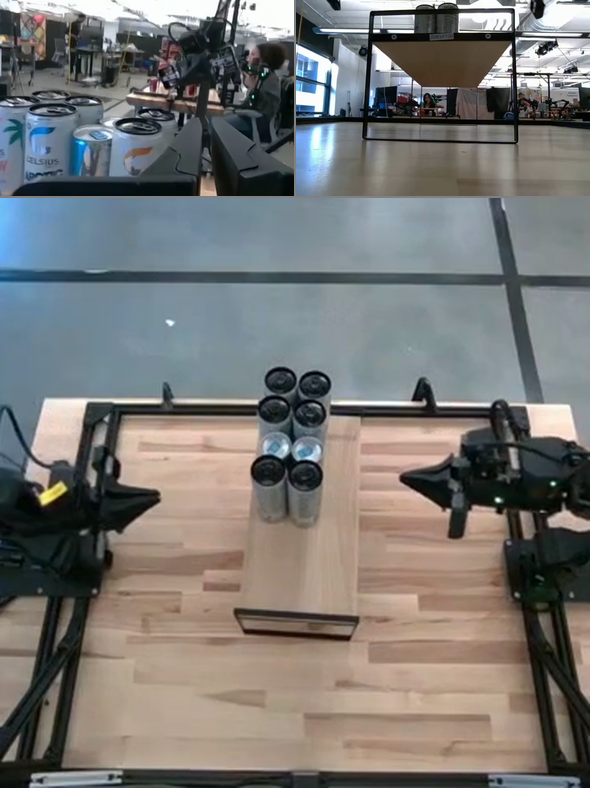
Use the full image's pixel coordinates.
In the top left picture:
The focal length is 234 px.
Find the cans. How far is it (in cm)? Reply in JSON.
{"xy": [57, 145], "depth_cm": 26.6}
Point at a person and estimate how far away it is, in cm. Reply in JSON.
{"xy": [266, 91], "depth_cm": 200.7}
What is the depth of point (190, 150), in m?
0.072
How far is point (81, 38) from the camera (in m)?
5.532
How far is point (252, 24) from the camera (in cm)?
493.3
